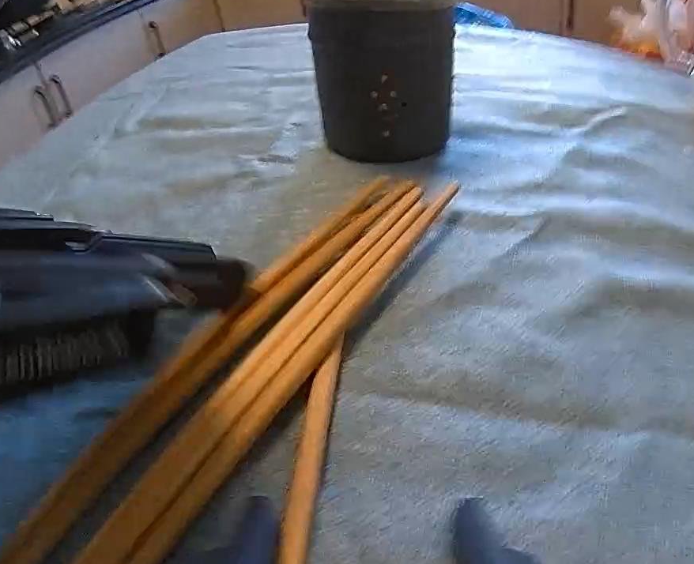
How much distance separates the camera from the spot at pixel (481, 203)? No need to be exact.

Approximately 22 centimetres

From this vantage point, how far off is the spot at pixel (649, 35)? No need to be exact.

Approximately 87 centimetres

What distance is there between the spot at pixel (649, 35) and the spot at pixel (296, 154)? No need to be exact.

Approximately 107 centimetres

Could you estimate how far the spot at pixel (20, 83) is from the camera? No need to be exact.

Approximately 87 centimetres

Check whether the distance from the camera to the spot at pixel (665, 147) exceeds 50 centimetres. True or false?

False

